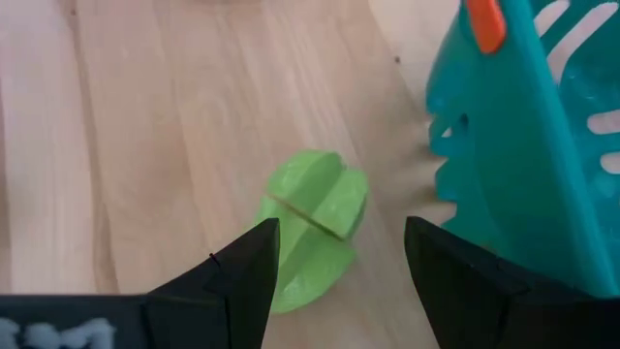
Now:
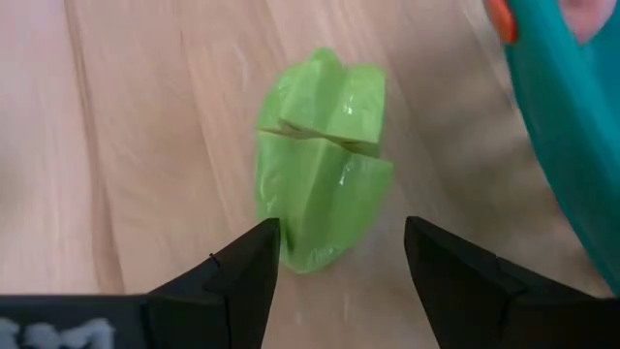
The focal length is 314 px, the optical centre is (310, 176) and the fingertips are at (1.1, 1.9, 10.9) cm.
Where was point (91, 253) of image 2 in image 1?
[91, 264]
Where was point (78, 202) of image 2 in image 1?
[82, 220]
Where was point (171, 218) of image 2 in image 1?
[160, 237]
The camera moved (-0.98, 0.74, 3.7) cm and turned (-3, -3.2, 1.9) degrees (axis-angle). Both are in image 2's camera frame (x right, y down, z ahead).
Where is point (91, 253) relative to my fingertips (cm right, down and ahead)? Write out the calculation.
Same point in image 1: (91, 264)
Lens distortion: small
Without the rotation = (91, 264) rotated by (3, 3.2, -1.9) degrees = (121, 250)
Disparity in x = 121 - 91 = 30 px
Pixels from centre = 121 - 310 = -189 px
Depth = (focal length × move right - pixels from centre × move ahead) / disparity = (314 × (-0.98) - (-189) × 3.7) / 30 = (-307.72 - (-699.3)) / 30 = 391.58 / 30 = 13.1 cm
Right of the camera = (x - centre x) × depth / focal length = (91 - 310) × 13.1 / 314 = -9.1 cm
Down from the camera = (y - centre y) × depth / focal length = (253 - 176) × 13.1 / 314 = 3.2 cm
From the fingertips = (right, down, depth) - fingertips = (-9.1, 3.2, 13.1) - (1.1, 1.9, 10.9) = (-10.2, 1.3, 2.2) cm
Between the fingers? no
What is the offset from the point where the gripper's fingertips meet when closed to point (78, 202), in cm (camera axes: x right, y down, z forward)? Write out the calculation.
Same point in image 1: (82, 220)
Lens distortion: small
Without the rotation = (82, 220) rotated by (3, 3.2, -1.9) degrees = (110, 209)
Disparity in x = 110 - 78 = 32 px
Pixels from centre = 110 - 310 = -200 px
Depth = (focal length × move right - pixels from centre × move ahead) / disparity = (314 × (-0.98) - (-200) × 3.7) / 32 = (-307.72 - (-740)) / 32 = 432.28 / 32 = 13.5 cm
Right of the camera = (x - centre x) × depth / focal length = (78 - 310) × 13.5 / 314 = -10.0 cm
Down from the camera = (y - centre y) × depth / focal length = (202 - 176) × 13.5 / 314 = 1.1 cm
From the fingertips = (right, down, depth) - fingertips = (-10.0, 1.1, 13.5) - (1.1, 1.9, 10.9) = (-11.1, -0.8, 2.6) cm
Between the fingers? no
